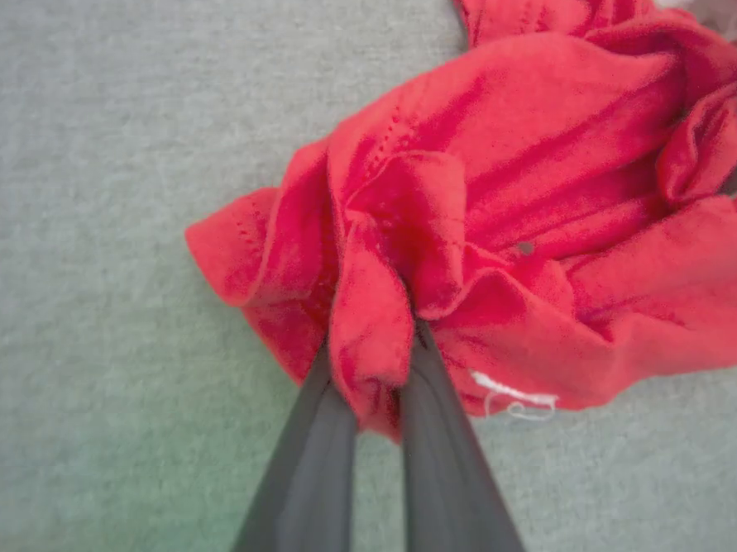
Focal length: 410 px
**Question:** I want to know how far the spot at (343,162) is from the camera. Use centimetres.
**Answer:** 9.0 cm

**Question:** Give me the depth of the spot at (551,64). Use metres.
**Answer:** 0.102 m

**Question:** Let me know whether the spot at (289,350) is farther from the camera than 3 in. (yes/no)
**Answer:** yes

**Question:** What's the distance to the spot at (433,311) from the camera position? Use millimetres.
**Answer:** 92 mm

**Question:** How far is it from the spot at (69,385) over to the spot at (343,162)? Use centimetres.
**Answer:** 8.3 cm

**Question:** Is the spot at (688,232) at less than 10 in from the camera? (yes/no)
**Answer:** yes

